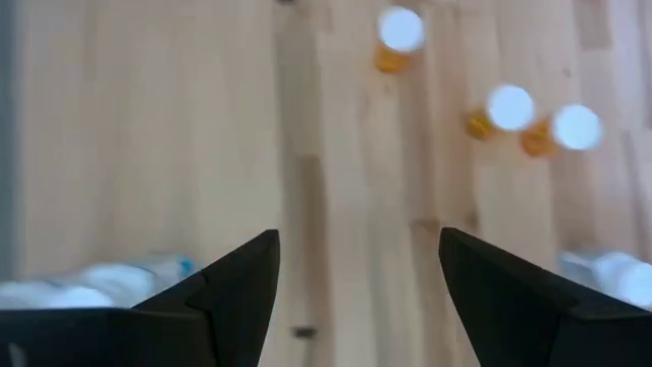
**In the direction the gripper is pointing, how far off is the orange white-capped bottle near (399, 20)?
(A) 18.3 inches (B) 6.4 inches (C) 31.1 inches (D) 10.8 inches**
D

**In the gripper frame, what's the up/down move from the current aim to the white bottle near (609, 271)?
(A) 5.0 inches down (B) 5.0 inches up**
A

**Project the fingertip-to-white bottle near (609, 271) vector onto the approach axis: how long is it?
(A) 0.8 inches (B) 6.7 inches (C) 1.7 inches (D) 3.3 inches**
B

**is the gripper right of the orange white-capped bottle near (399, 20)
(A) Yes (B) No**
B

